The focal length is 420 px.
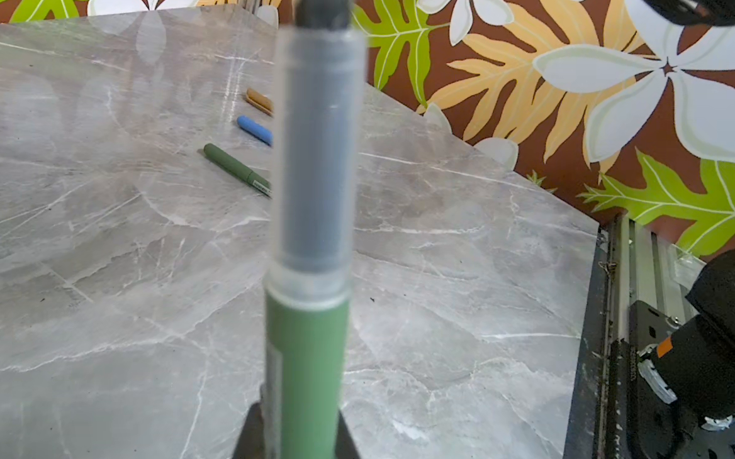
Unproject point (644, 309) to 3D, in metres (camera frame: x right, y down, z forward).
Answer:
(0.282, 0.075, 0.514)

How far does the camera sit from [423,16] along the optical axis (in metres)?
0.682

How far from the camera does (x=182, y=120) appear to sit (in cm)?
44.1

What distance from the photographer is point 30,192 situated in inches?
11.67

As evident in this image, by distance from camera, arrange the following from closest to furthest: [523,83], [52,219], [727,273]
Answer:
[52,219], [727,273], [523,83]

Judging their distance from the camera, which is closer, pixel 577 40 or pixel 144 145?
pixel 144 145

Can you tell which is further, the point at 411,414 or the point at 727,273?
the point at 727,273

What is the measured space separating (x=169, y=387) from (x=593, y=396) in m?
0.344

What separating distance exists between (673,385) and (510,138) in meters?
0.391

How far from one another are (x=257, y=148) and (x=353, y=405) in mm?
279

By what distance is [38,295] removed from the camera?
0.820ft

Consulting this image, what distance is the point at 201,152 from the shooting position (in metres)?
0.415

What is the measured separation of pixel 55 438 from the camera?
0.686 feet

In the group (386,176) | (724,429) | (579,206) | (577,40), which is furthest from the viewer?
(579,206)

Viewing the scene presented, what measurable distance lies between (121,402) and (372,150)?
1.321 feet

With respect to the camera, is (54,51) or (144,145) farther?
(54,51)

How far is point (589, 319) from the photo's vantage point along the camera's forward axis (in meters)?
0.484

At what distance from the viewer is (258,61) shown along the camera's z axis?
61.5 centimetres

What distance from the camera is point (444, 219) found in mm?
505

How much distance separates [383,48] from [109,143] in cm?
50.5

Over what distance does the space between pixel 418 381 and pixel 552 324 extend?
179mm

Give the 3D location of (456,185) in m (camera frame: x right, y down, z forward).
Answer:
(0.109, -0.055, 0.573)

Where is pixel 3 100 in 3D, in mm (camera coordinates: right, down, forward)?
(-355, -116, 349)
